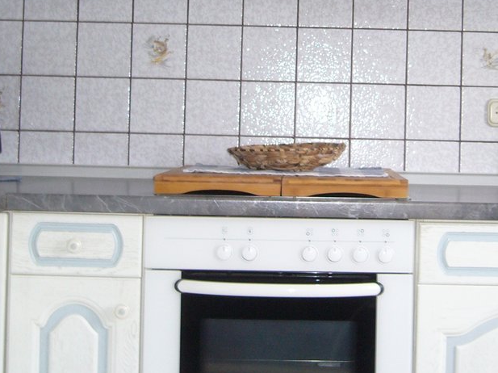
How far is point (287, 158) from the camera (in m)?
2.435
